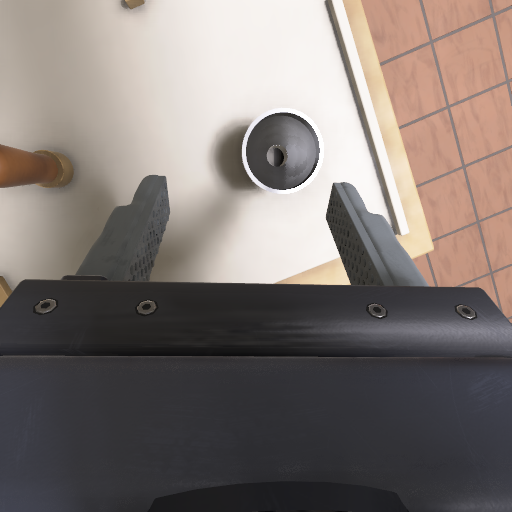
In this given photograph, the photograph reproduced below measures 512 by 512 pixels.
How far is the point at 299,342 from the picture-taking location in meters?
0.066

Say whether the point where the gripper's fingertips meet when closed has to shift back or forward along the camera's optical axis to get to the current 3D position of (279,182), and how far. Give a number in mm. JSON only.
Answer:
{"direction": "forward", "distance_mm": 79}

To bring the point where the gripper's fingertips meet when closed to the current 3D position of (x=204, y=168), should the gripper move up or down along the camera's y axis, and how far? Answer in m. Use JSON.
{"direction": "up", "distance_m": 0.043}

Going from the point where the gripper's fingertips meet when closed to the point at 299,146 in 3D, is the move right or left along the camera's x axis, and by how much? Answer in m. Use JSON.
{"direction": "right", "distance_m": 0.034}

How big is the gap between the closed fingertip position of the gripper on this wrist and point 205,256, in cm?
13.4

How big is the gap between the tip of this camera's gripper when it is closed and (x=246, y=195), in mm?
117

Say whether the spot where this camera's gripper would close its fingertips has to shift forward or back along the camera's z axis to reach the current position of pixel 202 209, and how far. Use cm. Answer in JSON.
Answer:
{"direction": "forward", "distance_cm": 11.6}

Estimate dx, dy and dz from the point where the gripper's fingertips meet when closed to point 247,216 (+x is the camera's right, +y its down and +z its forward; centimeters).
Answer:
(-0.4, -0.5, 11.9)

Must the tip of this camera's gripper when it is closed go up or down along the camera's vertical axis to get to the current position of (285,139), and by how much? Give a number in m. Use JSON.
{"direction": "up", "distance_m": 0.057}

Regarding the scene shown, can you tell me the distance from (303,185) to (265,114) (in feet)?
0.169

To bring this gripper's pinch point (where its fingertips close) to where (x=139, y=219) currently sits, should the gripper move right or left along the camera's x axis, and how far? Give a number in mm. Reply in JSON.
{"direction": "left", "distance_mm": 40}

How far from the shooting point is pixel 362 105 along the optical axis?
0.259 metres

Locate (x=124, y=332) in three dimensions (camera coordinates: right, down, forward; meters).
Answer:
(-0.026, 0.015, 0.066)

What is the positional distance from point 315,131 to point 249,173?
51mm

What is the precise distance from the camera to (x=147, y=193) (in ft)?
0.450

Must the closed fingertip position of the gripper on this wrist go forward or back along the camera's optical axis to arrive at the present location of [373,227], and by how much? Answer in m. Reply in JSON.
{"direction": "back", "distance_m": 0.036}

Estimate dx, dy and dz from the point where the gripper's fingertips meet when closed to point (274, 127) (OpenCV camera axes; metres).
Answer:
(0.016, -0.062, 0.072)

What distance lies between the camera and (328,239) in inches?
11.36

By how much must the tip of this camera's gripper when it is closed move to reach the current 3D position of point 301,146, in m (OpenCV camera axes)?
(0.036, -0.050, 0.078)

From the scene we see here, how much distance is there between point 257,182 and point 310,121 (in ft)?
0.169
